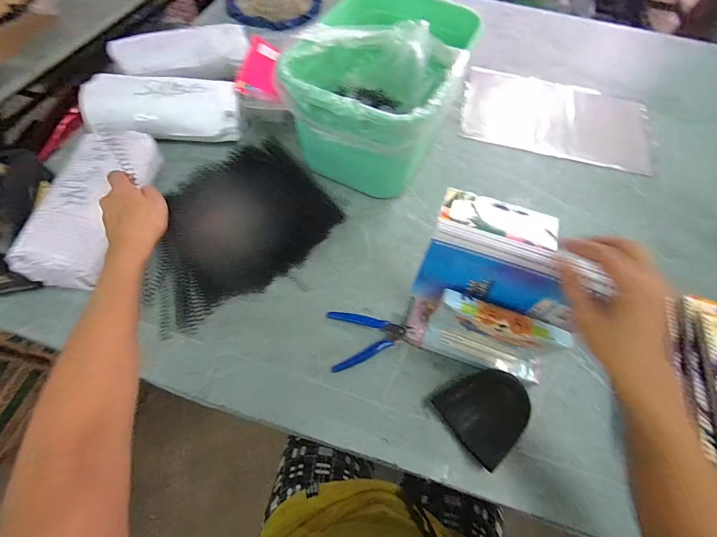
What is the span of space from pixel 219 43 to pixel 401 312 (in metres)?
0.666

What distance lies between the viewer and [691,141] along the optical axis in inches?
26.90

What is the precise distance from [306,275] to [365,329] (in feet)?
0.414

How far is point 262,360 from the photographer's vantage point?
458 millimetres

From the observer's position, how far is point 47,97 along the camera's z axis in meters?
1.175

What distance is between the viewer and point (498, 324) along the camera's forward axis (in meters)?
0.377

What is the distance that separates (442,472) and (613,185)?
1.958ft

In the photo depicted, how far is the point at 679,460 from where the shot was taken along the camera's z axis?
0.820 feet

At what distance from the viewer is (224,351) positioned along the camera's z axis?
1.522 feet

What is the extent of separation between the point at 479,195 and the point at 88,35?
150.6 centimetres

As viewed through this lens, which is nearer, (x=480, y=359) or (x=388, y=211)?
(x=480, y=359)

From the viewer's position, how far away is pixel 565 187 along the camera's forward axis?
2.009ft

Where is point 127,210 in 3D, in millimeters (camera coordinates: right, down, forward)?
(-261, -66, 369)

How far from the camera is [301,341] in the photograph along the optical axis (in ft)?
1.550

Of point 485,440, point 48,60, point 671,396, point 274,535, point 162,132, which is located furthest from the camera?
point 48,60

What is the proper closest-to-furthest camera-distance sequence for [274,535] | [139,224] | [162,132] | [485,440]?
1. [139,224]
2. [485,440]
3. [274,535]
4. [162,132]

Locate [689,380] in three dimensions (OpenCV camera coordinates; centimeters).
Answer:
(38.8, 13.1, 38.3)

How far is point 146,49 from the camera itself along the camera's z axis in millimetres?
639

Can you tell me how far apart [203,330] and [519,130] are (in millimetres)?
752

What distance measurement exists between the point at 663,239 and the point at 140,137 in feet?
3.083

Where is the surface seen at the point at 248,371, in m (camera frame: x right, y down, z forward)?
(-0.151, 0.142, 0.450)

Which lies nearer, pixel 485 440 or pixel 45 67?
pixel 485 440

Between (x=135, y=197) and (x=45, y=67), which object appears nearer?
(x=135, y=197)
